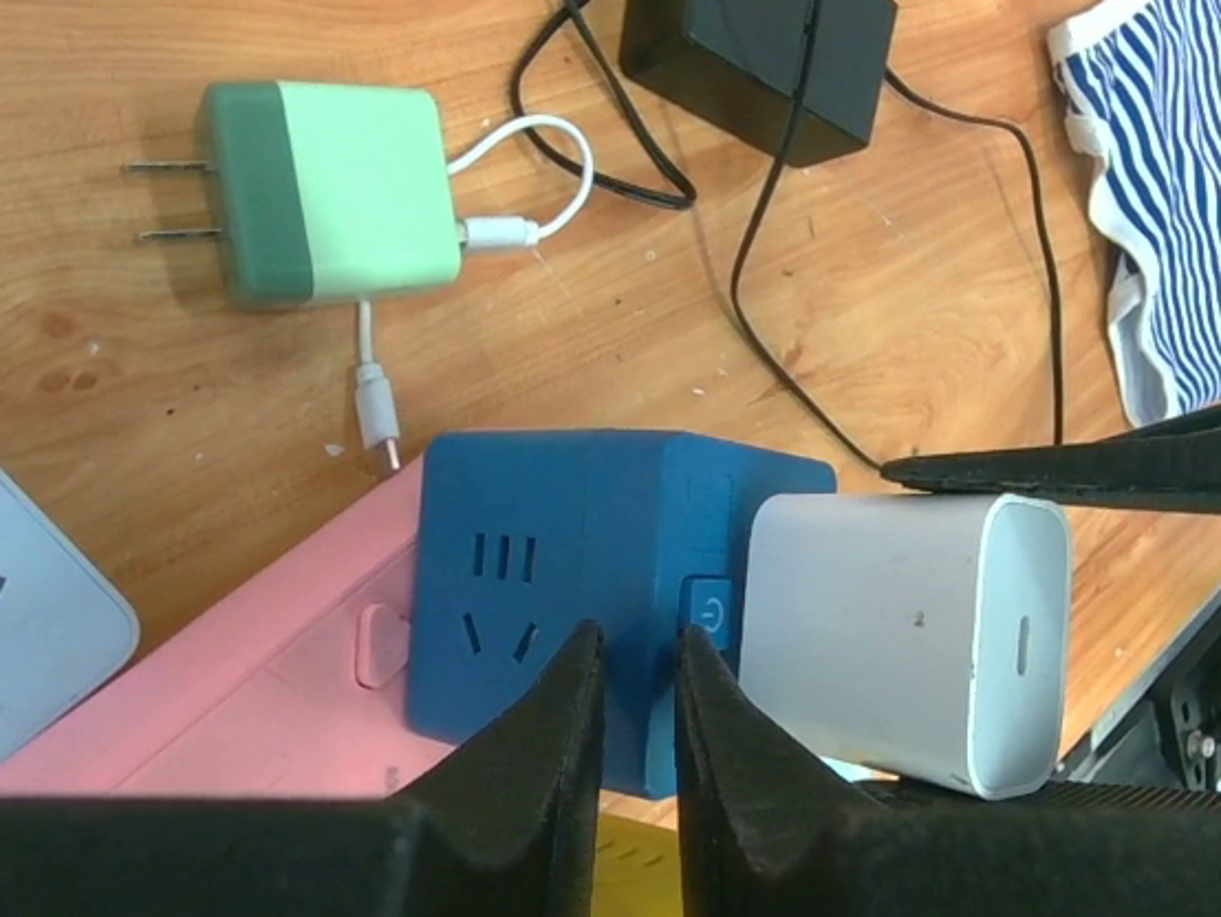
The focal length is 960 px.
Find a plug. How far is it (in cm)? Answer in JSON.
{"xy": [325, 170], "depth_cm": 18.3}
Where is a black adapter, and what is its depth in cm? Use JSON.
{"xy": [712, 27], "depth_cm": 23.5}
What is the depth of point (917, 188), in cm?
32.9
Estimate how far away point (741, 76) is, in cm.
24.5
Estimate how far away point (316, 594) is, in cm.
16.9
